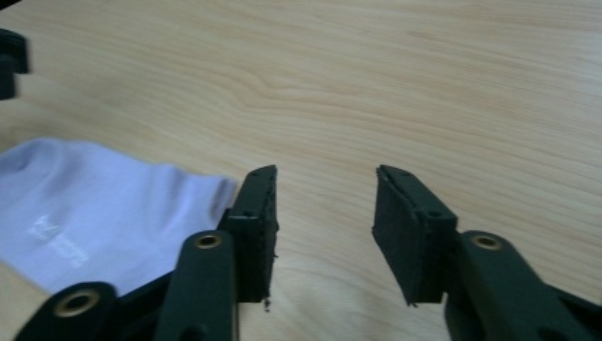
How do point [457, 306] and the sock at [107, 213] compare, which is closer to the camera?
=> point [457, 306]
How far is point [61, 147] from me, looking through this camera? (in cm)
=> 21.1 cm
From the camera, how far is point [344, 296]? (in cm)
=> 13.4 cm
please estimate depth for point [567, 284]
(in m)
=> 0.126 m
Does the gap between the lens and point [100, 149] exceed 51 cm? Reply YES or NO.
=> NO
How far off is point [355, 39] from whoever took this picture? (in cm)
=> 26.0 cm
